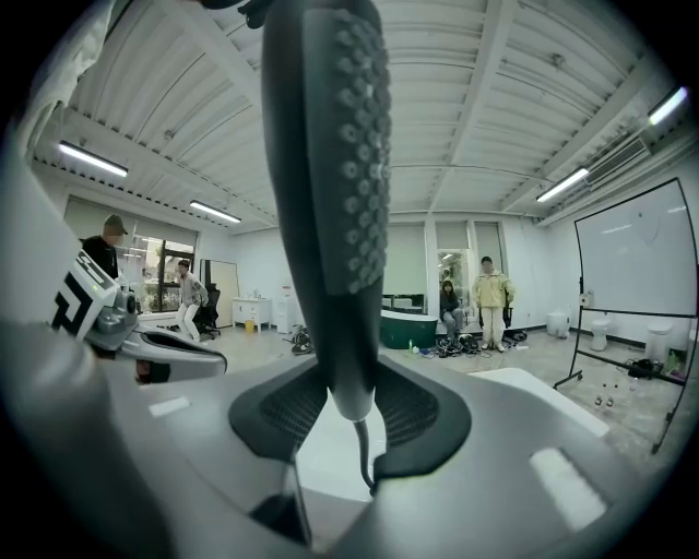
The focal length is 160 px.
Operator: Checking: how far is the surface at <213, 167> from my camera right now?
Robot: Approximately 1667 mm
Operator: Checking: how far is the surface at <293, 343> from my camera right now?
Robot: Approximately 2827 mm
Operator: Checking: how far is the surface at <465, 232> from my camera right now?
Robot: Approximately 3048 mm
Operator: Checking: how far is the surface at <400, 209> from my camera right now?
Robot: Approximately 3101 mm
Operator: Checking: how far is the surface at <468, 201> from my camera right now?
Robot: Approximately 2756 mm
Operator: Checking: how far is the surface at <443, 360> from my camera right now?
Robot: Approximately 1974 mm
